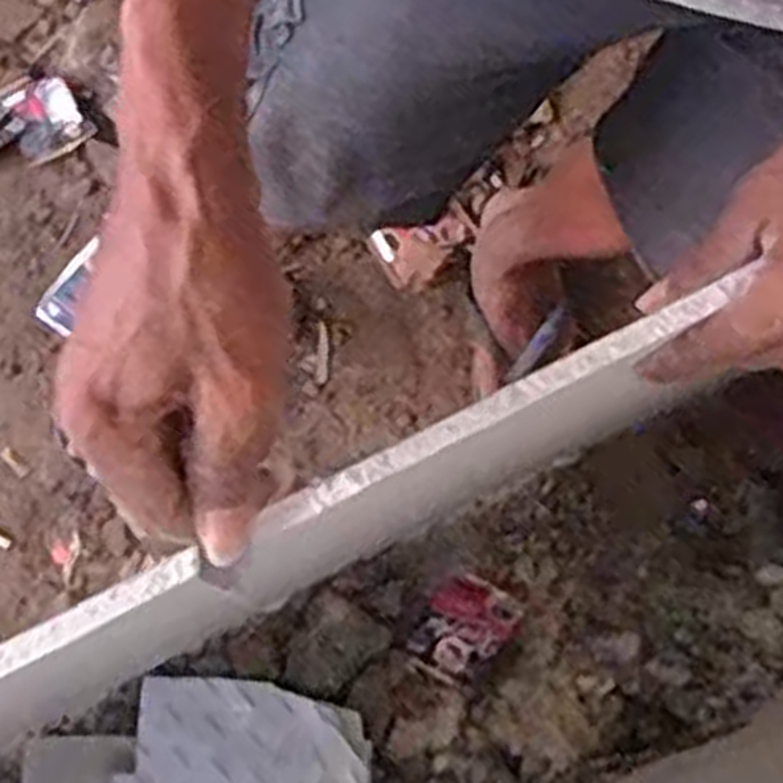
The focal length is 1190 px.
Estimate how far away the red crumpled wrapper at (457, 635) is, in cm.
115.7
